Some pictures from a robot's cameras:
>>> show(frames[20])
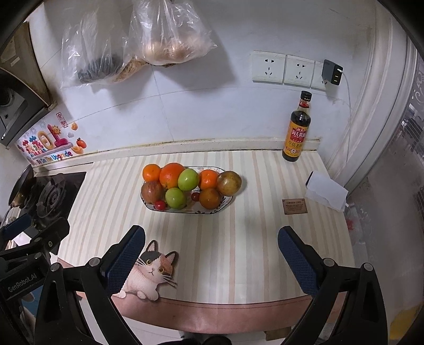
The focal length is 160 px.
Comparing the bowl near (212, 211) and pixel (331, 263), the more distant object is the bowl near (212, 211).
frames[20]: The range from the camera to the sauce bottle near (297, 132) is 43.4 centimeters.
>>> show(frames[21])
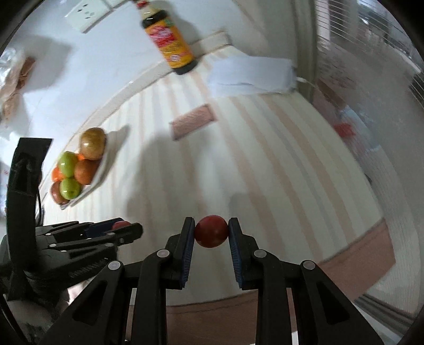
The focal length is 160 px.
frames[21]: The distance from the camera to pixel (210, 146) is 22.6 centimeters.
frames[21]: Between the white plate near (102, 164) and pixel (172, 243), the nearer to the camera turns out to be pixel (172, 243).
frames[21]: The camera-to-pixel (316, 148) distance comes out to 17.3 centimeters.
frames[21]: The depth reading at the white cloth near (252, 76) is 22.7 centimeters.
